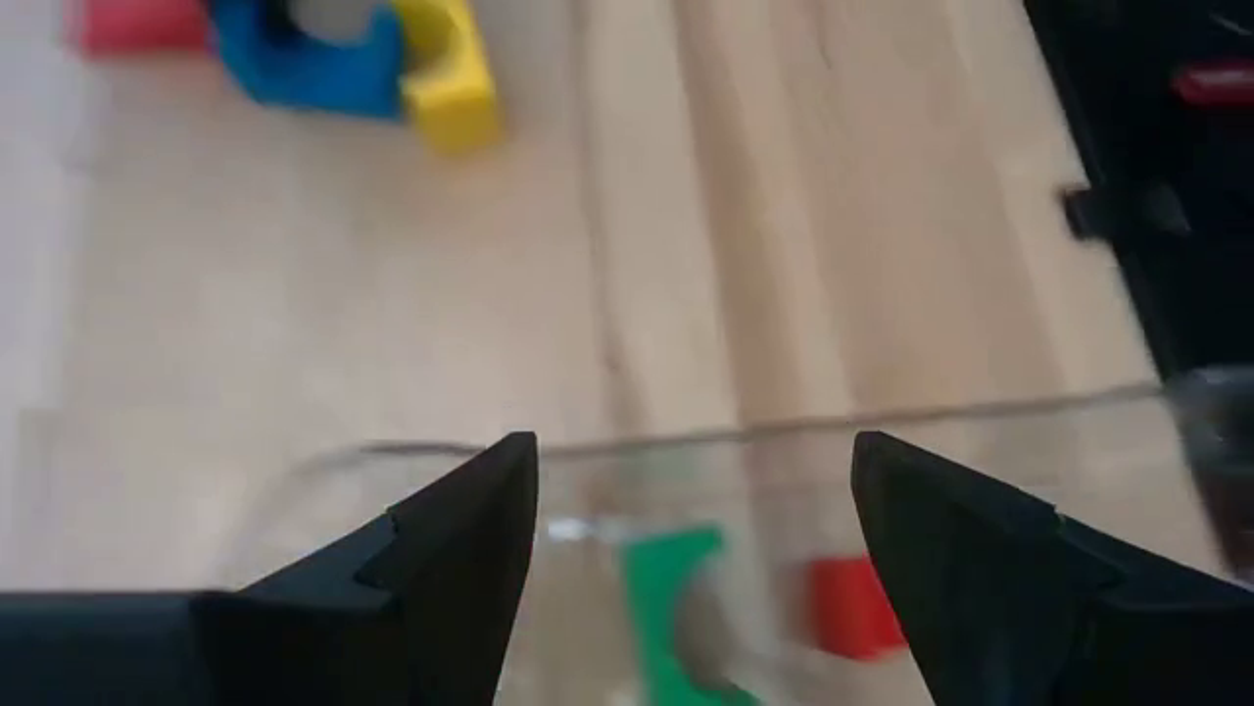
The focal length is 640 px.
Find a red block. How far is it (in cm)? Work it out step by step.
Position in the image: (855, 620)
Edge pixels: (834, 560), (866, 659)
Apparent span = √((866 - 834)² + (659 - 560)²) = 104 px
True span ≈ 3.2 cm
Depth = focal length × true span / apparent span = 640 × 3.2 / 104 = 19.7 cm
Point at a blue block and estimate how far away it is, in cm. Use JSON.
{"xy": [298, 71], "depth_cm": 23.8}
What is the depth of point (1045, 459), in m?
0.251
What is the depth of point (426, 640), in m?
0.064
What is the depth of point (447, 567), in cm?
6.9
